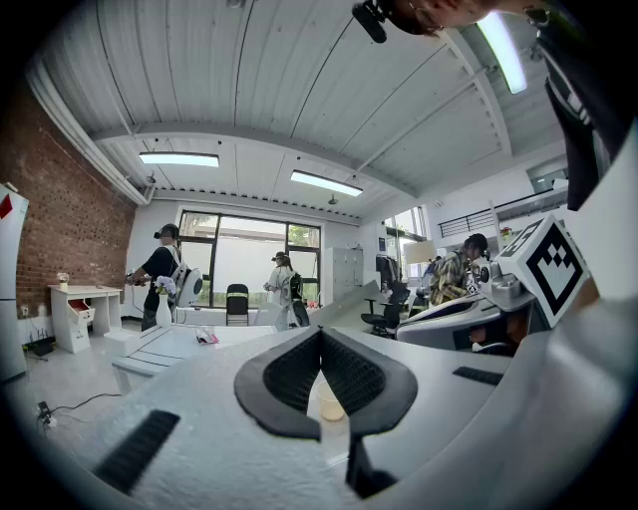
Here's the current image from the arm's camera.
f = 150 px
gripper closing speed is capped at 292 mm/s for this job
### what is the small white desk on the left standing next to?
the small white desk is next to the brick wall.

### camera to the point @ column 206, row 339 distance pls
In meters, please. Digits only.
0.6

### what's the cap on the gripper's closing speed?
the gripper's closing speed is capped at 292 mm/s.

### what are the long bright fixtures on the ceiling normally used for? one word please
lighting

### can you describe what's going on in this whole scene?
it's a fisheye view of a bright workroom with a brick wall on the left, big windows at the back and a white ribbed ceiling. several people wearing headgear are standing or working around white tables. a dark gripper is in the foreground, and part of another person's face shows at the top.

### Report the point-to-point distance between the point @ column 206, row 339 and the spot at column 305, row 234. In meters, please. Digits only.
3.6

### Depth-wise, the spot at column 443, row 240 or the spot at column 289, row 168: which comes first?
spot at column 289, row 168

